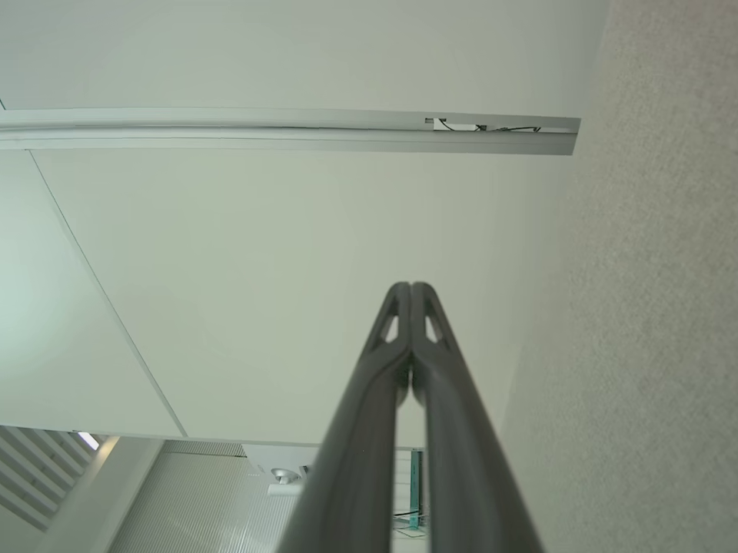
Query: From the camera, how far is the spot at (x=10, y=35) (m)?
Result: 0.618 m
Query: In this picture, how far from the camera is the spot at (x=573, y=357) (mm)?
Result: 299 mm
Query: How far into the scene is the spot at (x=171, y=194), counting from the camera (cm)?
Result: 75.8 cm
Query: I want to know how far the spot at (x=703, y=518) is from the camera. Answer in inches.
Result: 6.0 in
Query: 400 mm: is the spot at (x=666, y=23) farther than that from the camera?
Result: nope
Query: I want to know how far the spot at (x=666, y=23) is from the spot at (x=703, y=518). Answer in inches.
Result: 10.3 in
